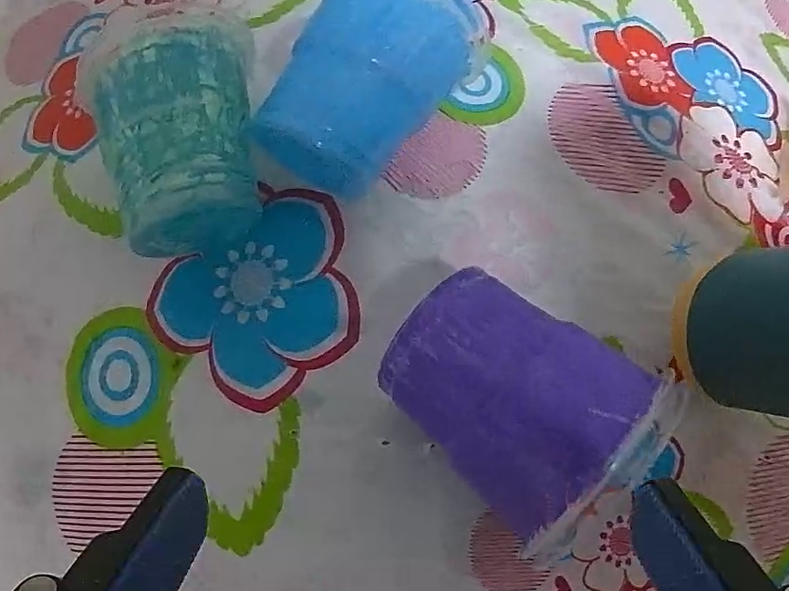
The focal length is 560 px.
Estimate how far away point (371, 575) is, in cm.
18.9
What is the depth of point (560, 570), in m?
0.193
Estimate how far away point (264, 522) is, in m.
0.192
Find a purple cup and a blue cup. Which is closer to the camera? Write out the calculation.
Purple cup: at (528, 405), depth ≈ 14.9 cm
Blue cup: at (391, 38), depth ≈ 18.0 cm
Depths: 14.9 < 18.0
Closer to the camera: purple cup
